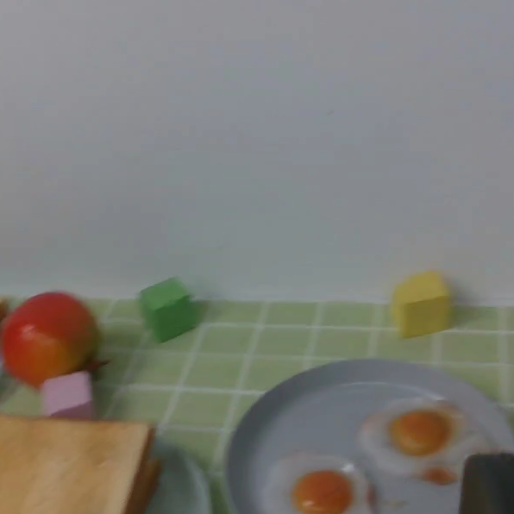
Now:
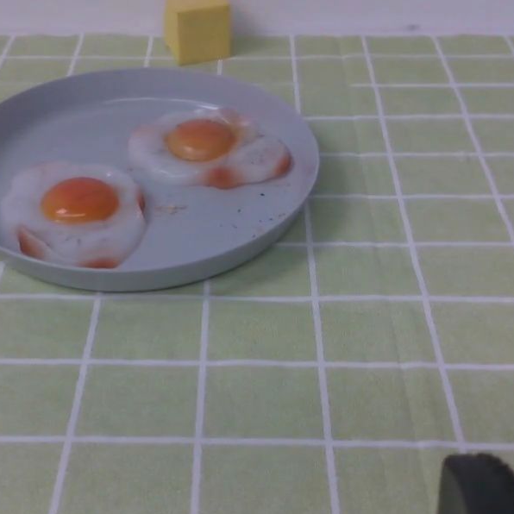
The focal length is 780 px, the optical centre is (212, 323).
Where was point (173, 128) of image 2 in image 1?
[397, 419]
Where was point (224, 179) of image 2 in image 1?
[440, 476]
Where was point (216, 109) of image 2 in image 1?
[433, 399]
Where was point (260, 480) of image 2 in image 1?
out of view
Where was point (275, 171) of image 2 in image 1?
hidden
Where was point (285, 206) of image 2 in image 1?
hidden
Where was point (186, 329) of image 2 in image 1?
out of view
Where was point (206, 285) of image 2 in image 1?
out of view
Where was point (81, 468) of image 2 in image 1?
out of view
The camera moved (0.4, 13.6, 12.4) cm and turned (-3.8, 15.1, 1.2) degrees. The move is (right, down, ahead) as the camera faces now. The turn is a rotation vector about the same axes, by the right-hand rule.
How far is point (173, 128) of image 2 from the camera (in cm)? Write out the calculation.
Same point in image 1: (397, 419)
Lens distortion: small
Corrected for the turn = (397, 419) rotated by (3.8, -15.1, -1.2) degrees = (189, 363)
Parallax in y = 363 − 128 = 235 px
Pixels from centre = 363 − 323 = 40 px
Depth = (focal length × move down − pixels from centre × move ahead) / parallax = (780 × 13.6 − 40 × 12.4) / 235 = (10608 − 496) / 235 = 10112 / 235 = 43.0 cm
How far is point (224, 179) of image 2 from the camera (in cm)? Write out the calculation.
Same point in image 1: (440, 476)
Lens distortion: small
Corrected for the turn = (440, 476) rotated by (3.8, -15.1, -1.2) degrees = (229, 415)
Parallax in y = 415 − 179 = 236 px
Pixels from centre = 415 − 323 = 92 px
Depth = (focal length × move down − pixels from centre × move ahead) / parallax = (780 × 13.6 − 92 × 12.4) / 236 = (10608 − 1140.8) / 236 = 9467.2 / 236 = 40.1 cm
